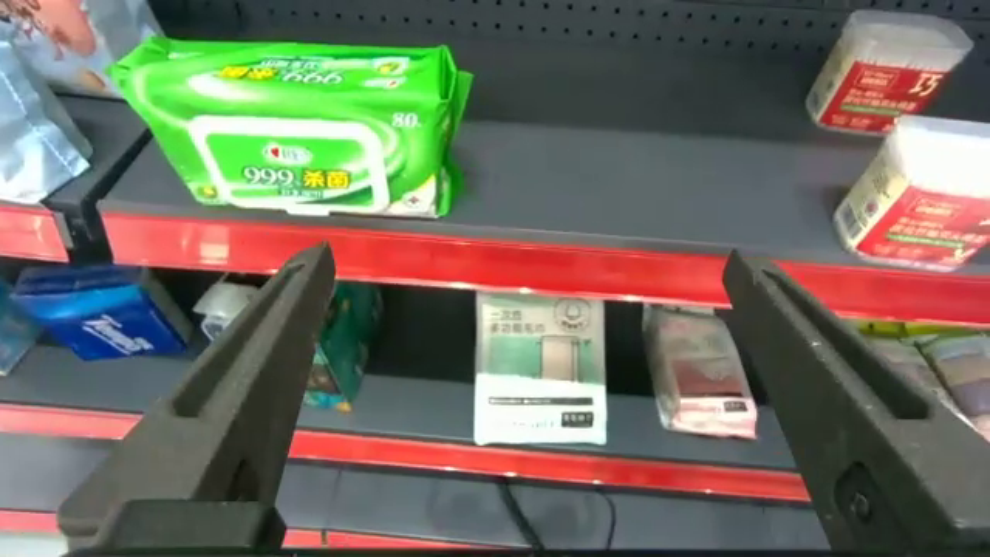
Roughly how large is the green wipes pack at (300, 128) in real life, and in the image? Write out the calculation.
Physical size ≈ 18.0 cm
Opposite edges: (147, 123), (453, 133)
Apparent size = √((453 - 147)² + (133 - 123)²) = 306 px
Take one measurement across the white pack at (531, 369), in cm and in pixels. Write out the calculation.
Physical size ≈ 16.1 cm
Opposite edges: (477, 369), (604, 369)
Apparent size = 604 - 477 = 127 px
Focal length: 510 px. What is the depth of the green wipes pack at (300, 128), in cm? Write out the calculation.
Distance = focal length · physical size / apparent size = 510 · 18.0 / 306 = 30.0 cm
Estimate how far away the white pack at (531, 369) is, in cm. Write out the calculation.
Distance = focal length · physical size / apparent size = 510 · 16.1 / 127 = 64.7 cm
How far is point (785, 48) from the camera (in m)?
0.52
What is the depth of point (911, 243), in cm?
33.6
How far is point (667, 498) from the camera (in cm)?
95.5
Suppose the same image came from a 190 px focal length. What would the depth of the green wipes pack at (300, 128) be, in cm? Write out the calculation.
Distance = focal length · physical size / apparent size = 190 · 18.0 / 306 = 11.2 cm
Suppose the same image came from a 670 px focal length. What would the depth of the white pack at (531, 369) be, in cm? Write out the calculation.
Distance = focal length · physical size / apparent size = 670 · 16.1 / 127 = 84.9 cm
